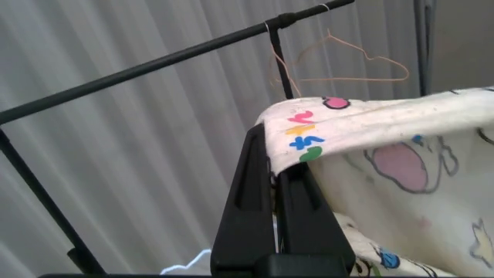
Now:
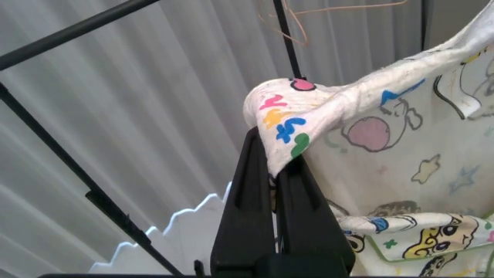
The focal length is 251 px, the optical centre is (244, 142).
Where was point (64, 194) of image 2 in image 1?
[48, 243]
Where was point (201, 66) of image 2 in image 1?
[207, 121]
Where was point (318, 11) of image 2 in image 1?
[322, 78]
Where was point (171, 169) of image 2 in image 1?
[166, 222]
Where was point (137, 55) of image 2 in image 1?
[146, 107]
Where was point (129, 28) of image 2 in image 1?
[143, 84]
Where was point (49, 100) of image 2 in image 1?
[54, 145]
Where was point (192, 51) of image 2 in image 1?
[200, 106]
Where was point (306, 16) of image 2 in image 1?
[311, 81]
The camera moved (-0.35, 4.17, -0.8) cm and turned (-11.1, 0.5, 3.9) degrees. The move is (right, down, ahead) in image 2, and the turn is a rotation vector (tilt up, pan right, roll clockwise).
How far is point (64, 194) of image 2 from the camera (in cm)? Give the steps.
Match in image 1: (48, 243)
Lens distortion: small
Without the rotation = (48, 243) rotated by (11.1, -0.5, -3.9) degrees = (62, 203)
Disparity in y = 203 - 194 = 9 px, too small to triangulate
Depth: about 134.3 cm
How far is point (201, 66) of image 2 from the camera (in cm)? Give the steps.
Match in image 1: (207, 121)
Lens distortion: small
Without the rotation = (207, 121) rotated by (11.1, -0.5, -3.9) degrees = (200, 73)
Disparity in y = 73 - 66 = 7 px, too small to triangulate
Depth: about 130.1 cm
